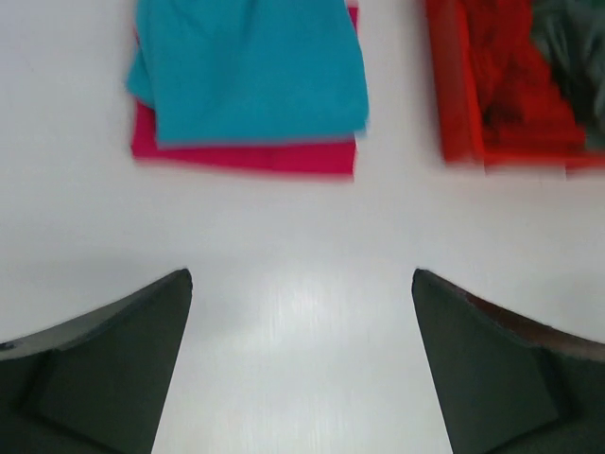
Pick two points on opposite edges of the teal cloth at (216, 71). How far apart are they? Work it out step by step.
Real span ≈ 24.6 cm
Edges: (129, 71), (364, 71)
Apparent span = 364 − 129 = 235 px
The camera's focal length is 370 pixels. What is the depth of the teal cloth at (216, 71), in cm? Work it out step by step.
Distance = focal length × real span ÷ apparent span = 370 × 24.6 ÷ 235 = 38.7 cm
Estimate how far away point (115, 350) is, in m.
0.09
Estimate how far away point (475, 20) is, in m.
0.43
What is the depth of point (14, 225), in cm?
35.0
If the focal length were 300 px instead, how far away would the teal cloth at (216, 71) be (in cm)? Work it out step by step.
Distance = focal length × real span ÷ apparent span = 300 × 24.6 ÷ 235 = 31.4 cm
